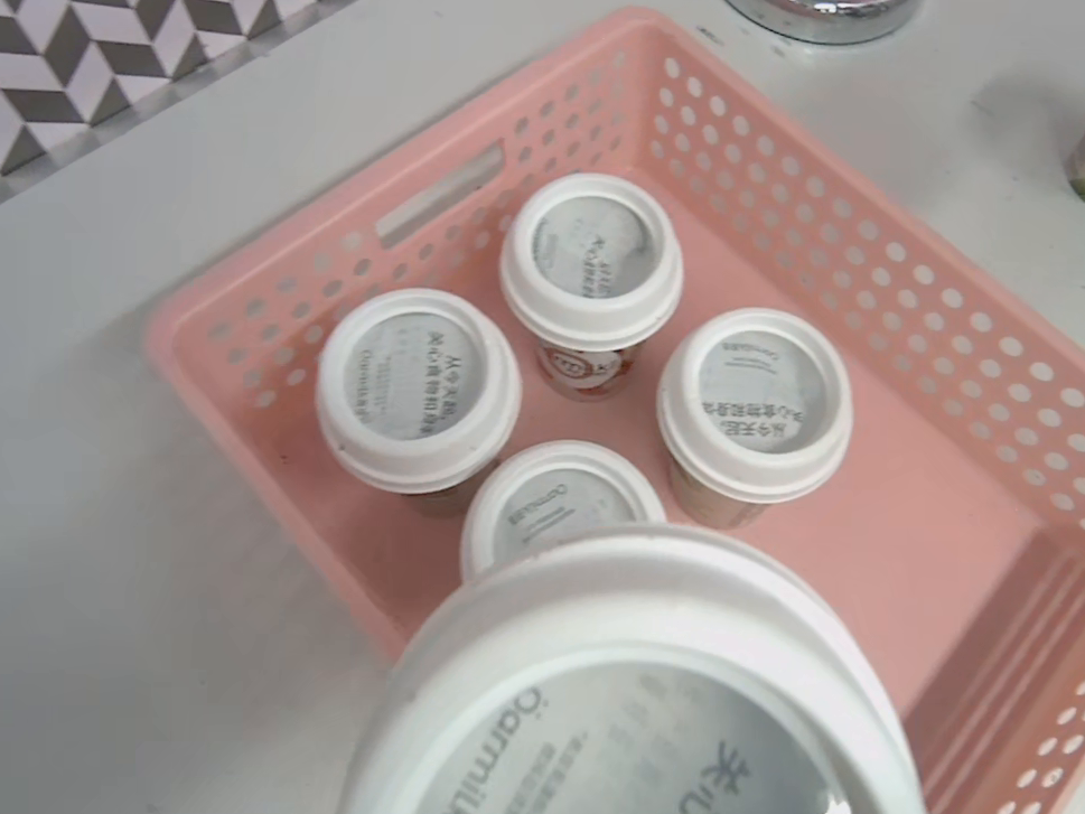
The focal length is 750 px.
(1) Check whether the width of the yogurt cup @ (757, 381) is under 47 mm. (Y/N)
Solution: N.
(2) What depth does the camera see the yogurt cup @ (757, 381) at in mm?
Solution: Roughly 290 mm.
